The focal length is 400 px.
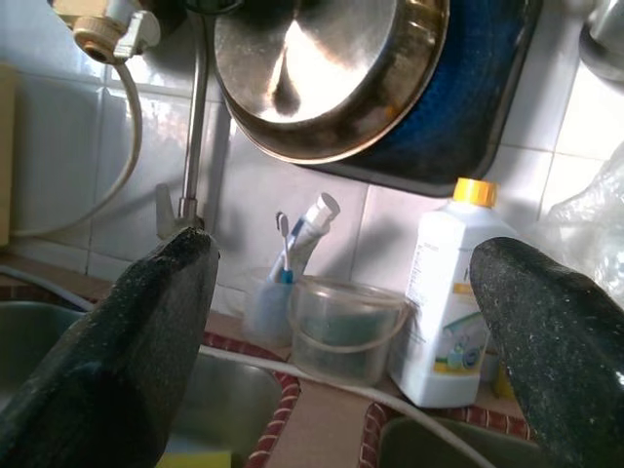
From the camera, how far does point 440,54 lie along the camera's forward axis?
0.369 metres

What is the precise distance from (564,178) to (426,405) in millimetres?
278

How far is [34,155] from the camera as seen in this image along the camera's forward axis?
0.561 meters

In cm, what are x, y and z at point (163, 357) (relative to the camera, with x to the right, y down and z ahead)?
(-2.6, 2.2, 6.8)

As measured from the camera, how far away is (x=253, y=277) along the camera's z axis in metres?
0.451

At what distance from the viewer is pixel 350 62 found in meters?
0.365

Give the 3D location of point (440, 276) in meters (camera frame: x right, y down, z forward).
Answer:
(0.119, 0.046, 0.368)

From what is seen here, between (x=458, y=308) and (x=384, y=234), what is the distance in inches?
5.29

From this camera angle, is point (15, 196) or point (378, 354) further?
point (15, 196)

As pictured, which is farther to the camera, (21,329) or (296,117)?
(21,329)

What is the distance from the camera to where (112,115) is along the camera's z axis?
0.532 meters

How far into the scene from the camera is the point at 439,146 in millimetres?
401

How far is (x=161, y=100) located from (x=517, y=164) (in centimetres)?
44.2

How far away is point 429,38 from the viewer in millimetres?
364

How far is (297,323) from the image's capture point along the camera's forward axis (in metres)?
0.392

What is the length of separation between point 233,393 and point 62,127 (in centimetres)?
43.4

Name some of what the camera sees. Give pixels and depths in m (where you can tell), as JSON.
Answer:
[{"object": "yellow cap", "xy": [475, 192], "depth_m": 0.374}, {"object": "toothbrush cup", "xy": [273, 301], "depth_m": 0.435}, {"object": "shiny steel pan", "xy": [322, 74], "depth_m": 0.381}, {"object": "little clear bucket", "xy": [346, 332]}]

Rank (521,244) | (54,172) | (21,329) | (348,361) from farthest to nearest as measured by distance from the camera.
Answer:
(54,172) → (21,329) → (348,361) → (521,244)
